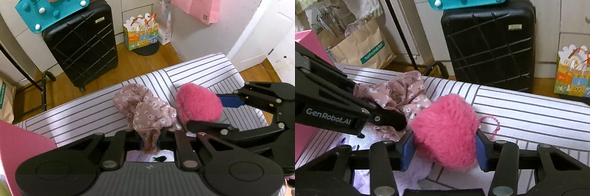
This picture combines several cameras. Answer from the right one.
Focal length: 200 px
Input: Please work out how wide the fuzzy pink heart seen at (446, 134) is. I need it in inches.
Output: Roughly 2.0 inches.
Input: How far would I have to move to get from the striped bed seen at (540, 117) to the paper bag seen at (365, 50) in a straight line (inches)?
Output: Roughly 41.0 inches.
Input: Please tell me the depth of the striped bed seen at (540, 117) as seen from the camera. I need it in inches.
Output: Roughly 6.8 inches.
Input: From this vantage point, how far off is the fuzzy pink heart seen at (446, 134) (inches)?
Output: Roughly 5.4 inches.
